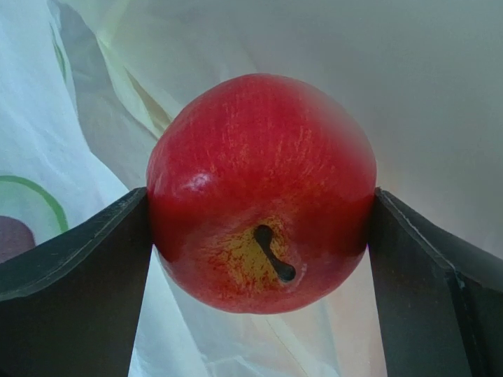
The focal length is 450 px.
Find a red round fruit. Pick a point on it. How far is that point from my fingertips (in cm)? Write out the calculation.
Where the fingertips would meet: pixel (255, 196), depth: about 14.9 cm
Red round fruit: pixel (261, 171), depth: about 11.3 cm
Forward = object depth - fingertip depth = 11.3 - 14.9 = -3.6 cm
Right of the fingertips: about 0.2 cm
Down from the fingertips: about -1.0 cm
Total distance = sqrt(forward^2 + right^2 + down^2) = sqrt((-3.6)^2 + 0.2^2 + (-1.0)^2) = 3.7 cm
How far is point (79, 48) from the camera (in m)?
0.337
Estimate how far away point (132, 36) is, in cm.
32.7
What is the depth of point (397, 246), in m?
0.103
